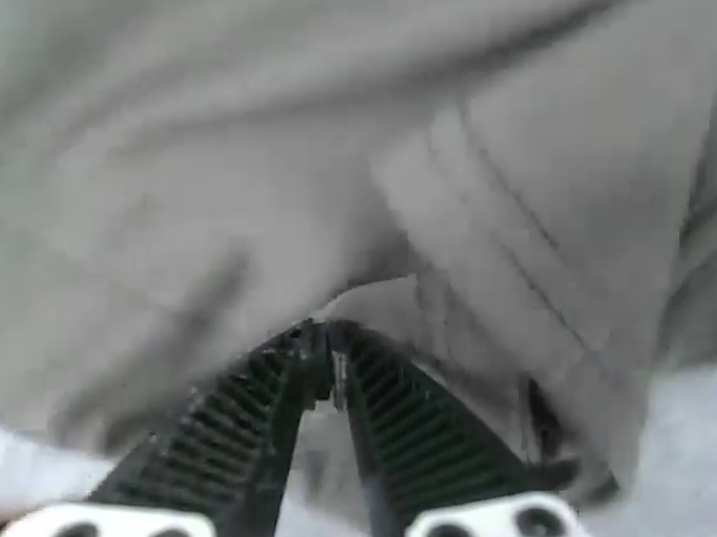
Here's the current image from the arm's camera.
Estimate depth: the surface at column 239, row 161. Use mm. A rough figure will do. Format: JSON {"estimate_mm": 129}
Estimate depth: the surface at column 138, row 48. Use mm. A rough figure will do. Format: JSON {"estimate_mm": 117}
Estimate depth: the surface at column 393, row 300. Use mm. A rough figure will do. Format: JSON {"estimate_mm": 139}
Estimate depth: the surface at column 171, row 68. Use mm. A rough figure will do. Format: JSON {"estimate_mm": 118}
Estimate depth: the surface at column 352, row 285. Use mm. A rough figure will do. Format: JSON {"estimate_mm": 140}
